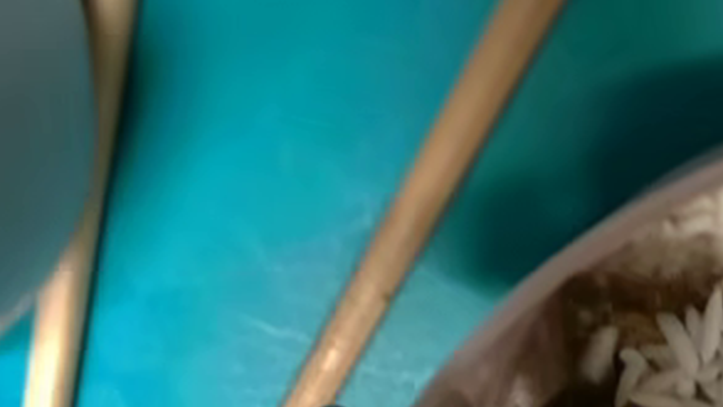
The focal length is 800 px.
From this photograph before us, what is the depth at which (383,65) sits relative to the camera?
0.372 feet

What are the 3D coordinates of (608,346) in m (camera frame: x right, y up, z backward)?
(0.030, -0.017, -0.098)

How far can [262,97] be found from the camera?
12.0 cm

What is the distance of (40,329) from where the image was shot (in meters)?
0.14

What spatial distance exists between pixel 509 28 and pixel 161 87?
0.180 feet

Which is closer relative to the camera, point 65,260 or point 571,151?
point 571,151

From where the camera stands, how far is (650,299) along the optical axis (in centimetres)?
9.6

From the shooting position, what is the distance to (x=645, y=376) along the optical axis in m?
0.10

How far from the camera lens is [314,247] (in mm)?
125

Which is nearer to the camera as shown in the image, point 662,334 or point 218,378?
point 662,334

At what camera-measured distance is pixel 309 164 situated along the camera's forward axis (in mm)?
121

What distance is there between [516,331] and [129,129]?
69 mm

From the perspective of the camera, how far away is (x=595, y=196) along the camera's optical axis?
4.27 inches

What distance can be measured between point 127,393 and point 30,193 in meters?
0.05

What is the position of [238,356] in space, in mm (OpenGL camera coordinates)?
(-20, -25, -135)

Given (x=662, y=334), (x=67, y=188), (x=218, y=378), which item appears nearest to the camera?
(x=662, y=334)

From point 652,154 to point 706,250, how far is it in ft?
0.05

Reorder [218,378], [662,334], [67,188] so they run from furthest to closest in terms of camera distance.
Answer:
1. [218,378]
2. [67,188]
3. [662,334]

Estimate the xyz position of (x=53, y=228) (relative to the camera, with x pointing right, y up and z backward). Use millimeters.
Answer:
(-43, -3, -116)

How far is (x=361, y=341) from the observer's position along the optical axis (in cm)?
12.6

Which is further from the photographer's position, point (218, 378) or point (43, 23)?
point (218, 378)

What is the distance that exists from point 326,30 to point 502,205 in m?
0.04

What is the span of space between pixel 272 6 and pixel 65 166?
3.6 centimetres
